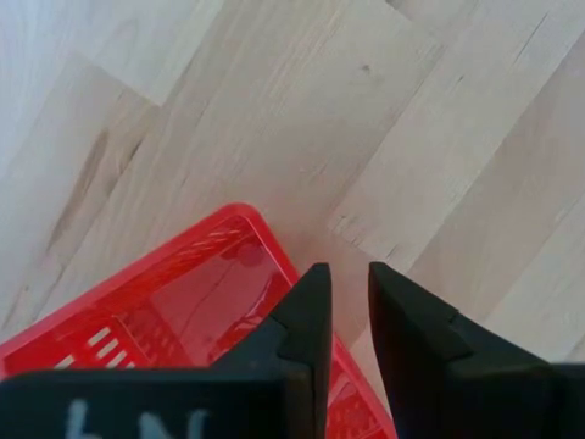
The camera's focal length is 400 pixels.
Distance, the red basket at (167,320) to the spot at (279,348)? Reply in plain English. About 144 mm, straight-line.
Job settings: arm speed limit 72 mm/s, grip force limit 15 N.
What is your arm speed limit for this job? 72 mm/s
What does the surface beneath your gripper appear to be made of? Light-coloured wood
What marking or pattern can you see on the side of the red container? It has rows of slot-shaped openings.
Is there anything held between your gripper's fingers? No, there is nothing visible held between the fingers.
